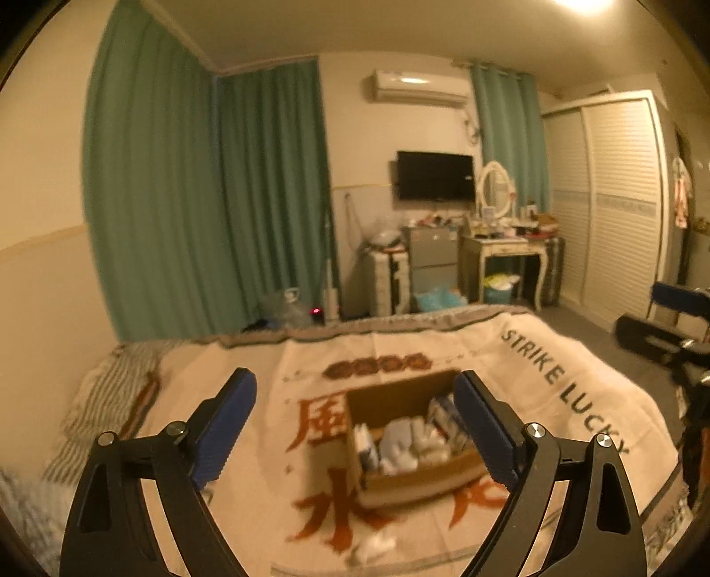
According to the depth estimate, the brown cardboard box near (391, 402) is 46 centimetres from the camera.
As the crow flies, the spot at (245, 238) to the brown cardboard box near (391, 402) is 210 centimetres.
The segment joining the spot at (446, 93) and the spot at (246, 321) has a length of 270 centimetres.
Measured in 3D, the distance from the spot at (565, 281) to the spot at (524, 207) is 84 centimetres.
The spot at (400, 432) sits 40 centimetres from the camera.
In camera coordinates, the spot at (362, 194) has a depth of 215 centimetres.
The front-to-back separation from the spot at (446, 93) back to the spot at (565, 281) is 36 centimetres.
